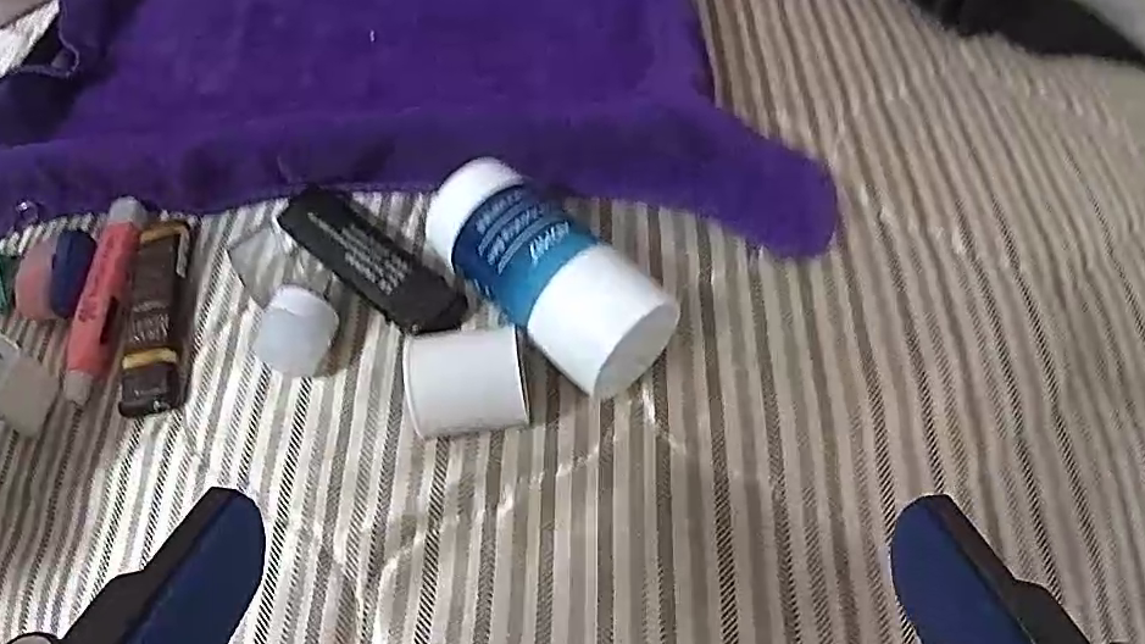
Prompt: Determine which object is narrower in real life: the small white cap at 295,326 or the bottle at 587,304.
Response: small white cap

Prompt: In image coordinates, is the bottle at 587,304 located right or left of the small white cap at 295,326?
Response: right

